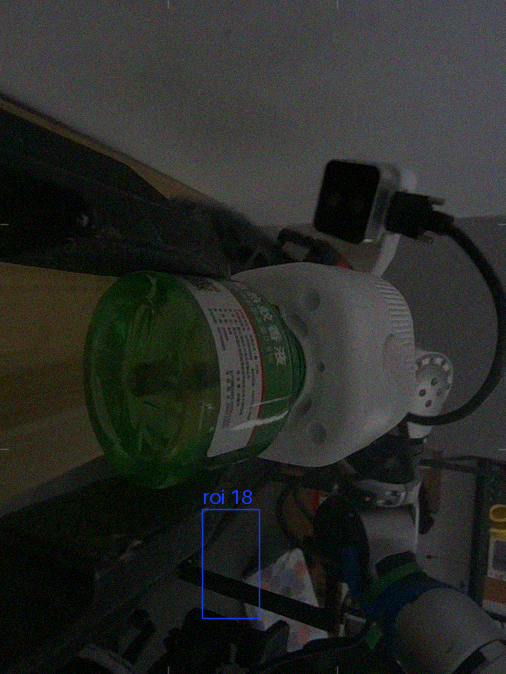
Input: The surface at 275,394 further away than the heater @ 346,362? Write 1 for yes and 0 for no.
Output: 0
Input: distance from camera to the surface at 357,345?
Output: 103 millimetres
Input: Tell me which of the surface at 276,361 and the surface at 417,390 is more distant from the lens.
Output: the surface at 417,390
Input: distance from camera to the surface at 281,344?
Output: 81 millimetres
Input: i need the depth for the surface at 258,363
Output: 76 millimetres
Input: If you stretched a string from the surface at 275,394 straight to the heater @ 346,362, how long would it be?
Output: 30 millimetres
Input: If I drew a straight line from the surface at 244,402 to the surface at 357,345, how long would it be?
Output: 42 millimetres
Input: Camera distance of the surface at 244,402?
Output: 73 millimetres
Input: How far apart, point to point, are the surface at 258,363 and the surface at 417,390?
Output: 250 millimetres
